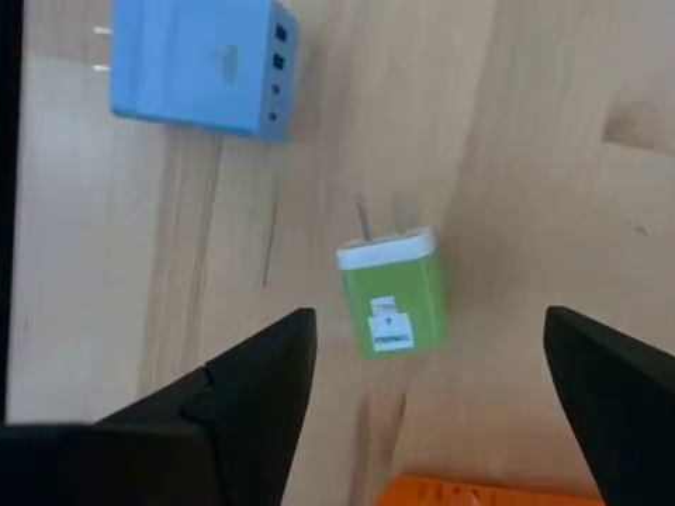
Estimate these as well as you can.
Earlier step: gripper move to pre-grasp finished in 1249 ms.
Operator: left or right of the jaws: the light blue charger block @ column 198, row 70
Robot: Left.
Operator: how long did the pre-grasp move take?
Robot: 1249 ms
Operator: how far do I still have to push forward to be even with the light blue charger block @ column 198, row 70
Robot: 6.3 centimetres.
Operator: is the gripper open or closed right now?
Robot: open, fingers apart
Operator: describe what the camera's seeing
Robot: A wooden surface with a small green and white plug near the middle, a blue multi-port charger at the top left and part of an orange object at the bottom edge, with dark gripper fingers on either side.
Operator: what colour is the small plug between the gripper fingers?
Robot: It's green with a white band at the prong end.
